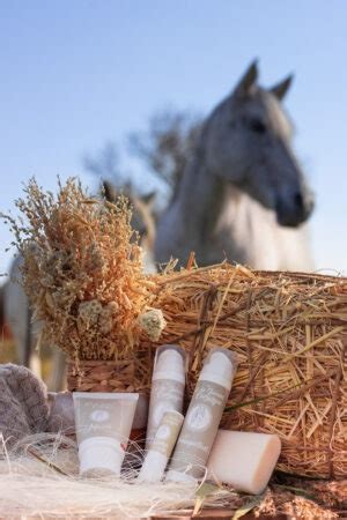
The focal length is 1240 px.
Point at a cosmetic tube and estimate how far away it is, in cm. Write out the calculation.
Position in the image: (202, 416)
Edges: (181, 481), (226, 349)
Apparent span = sqrt((226 - 181)**2 + (481 - 349)**2) = 139 px
True span ~ 15.5 cm
Depth = focal length * true span / apparent span = 1240 * 15.5 / 139 = 138.3 cm
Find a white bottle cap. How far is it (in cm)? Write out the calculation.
Position in the image: (101, 454)
Edges: (79, 454), (123, 455)
Apparent span = sqrt((123 - 79)**2 + (455 - 454)**2) = 44 px
True span ~ 4.9 cm
Depth = focal length * true span / apparent span = 1240 * 4.9 / 44 = 138.1 cm
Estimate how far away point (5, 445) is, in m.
1.415
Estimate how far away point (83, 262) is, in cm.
139.8
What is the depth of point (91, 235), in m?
1.412
